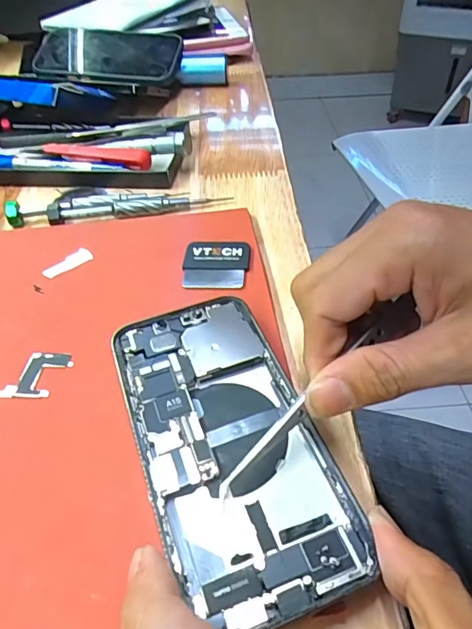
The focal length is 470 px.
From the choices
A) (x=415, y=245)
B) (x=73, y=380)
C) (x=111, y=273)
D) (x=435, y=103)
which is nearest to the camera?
(x=415, y=245)

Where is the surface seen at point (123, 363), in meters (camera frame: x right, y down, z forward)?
(-0.054, 0.023, 0.225)

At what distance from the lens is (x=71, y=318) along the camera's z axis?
26.1 cm

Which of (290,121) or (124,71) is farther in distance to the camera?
(290,121)

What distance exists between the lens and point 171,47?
1.553ft

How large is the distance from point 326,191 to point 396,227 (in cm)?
168.9

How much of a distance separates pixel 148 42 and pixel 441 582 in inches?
19.78

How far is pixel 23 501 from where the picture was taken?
189mm

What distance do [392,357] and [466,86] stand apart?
1034mm

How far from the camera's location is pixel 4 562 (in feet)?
0.565

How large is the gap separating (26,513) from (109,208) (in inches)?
8.23

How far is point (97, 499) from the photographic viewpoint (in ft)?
0.618

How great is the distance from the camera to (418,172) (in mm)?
912

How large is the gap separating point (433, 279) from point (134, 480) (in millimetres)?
140

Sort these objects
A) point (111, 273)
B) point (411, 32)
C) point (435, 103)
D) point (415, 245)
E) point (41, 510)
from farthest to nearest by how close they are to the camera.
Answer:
point (435, 103)
point (411, 32)
point (111, 273)
point (41, 510)
point (415, 245)

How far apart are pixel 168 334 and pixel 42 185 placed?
208 millimetres

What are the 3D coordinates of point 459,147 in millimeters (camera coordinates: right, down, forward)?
(475, -356, 1003)

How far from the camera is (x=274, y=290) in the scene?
0.282 metres

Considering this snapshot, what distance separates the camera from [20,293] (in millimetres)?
274

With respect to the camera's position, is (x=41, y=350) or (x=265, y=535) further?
(x=41, y=350)

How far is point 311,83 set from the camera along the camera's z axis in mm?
1894

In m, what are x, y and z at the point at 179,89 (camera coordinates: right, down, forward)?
(-0.058, -0.230, 0.482)

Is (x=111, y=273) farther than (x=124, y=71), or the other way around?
(x=124, y=71)
